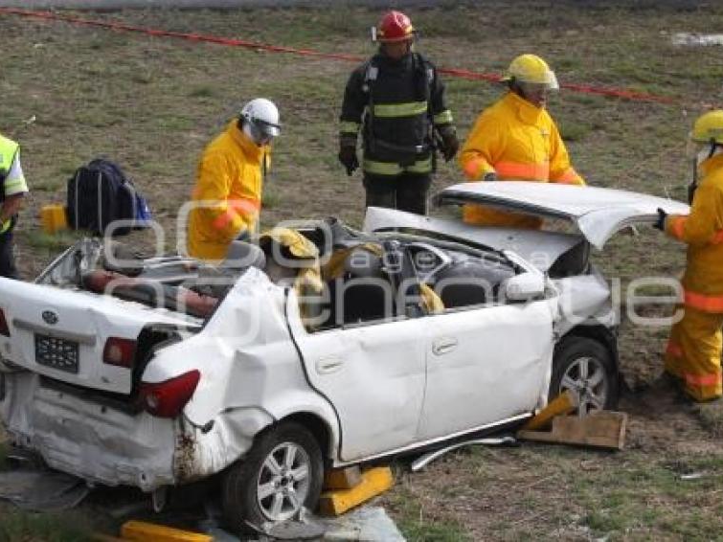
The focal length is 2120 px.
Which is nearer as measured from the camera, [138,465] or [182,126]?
[138,465]

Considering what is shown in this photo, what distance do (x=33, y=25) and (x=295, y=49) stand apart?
3.34m

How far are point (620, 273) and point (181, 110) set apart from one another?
789cm

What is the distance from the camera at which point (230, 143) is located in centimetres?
1234

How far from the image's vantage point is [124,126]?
21669 millimetres

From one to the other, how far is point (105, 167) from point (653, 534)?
7.97 metres

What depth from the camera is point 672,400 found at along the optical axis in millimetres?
12628

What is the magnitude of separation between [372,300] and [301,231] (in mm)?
678

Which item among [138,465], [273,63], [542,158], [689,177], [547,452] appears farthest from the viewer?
[273,63]

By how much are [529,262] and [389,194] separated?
133 inches

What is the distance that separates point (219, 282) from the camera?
9783 millimetres

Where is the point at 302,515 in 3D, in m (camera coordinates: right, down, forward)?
(-0.27, 1.11, 9.65)

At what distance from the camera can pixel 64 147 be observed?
67.3ft

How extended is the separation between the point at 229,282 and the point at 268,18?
17.6 metres

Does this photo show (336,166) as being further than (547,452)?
Yes

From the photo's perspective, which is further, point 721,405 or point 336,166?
point 336,166

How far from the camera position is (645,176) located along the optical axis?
1998cm

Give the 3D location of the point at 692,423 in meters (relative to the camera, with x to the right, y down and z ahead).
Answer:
(1.88, 0.87, 12.03)

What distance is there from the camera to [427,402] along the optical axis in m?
10.3

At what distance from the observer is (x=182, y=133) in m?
21.5

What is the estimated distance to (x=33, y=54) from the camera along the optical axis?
25.0 metres

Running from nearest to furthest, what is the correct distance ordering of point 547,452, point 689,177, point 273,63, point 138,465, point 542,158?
point 138,465, point 547,452, point 542,158, point 689,177, point 273,63

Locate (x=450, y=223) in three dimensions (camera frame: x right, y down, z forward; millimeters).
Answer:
(530, -282, 12624)
